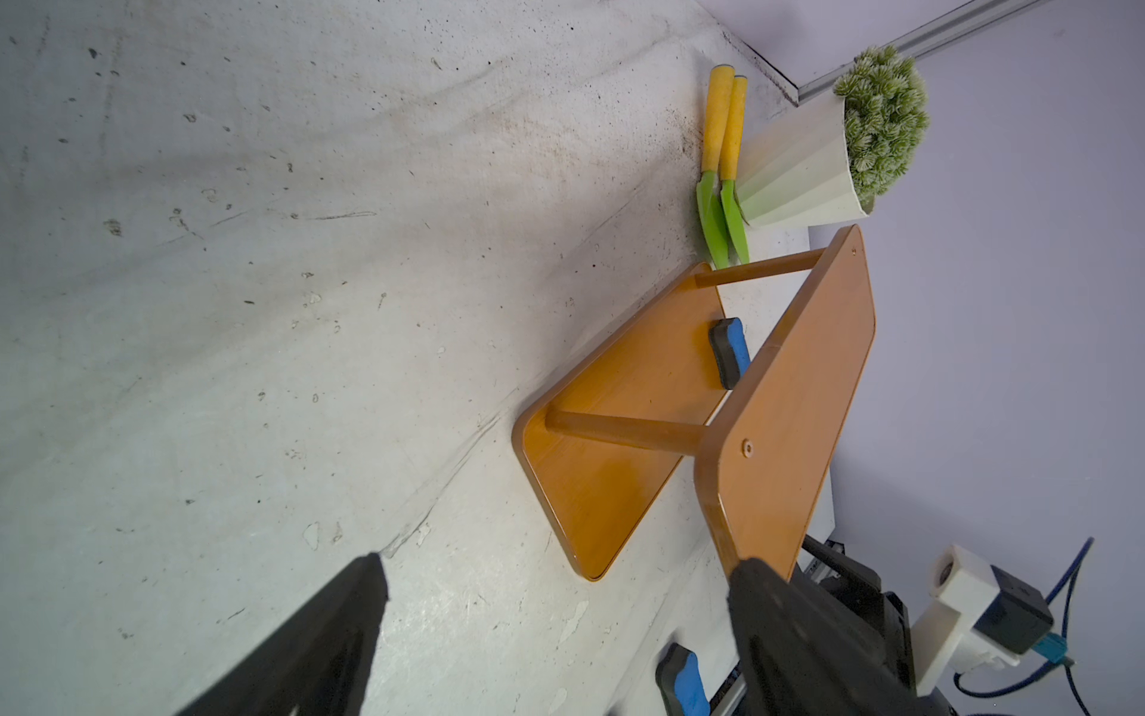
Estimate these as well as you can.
Q1. Not the length, the width: how wide is the potted plant in cm?
A1. 12.5cm

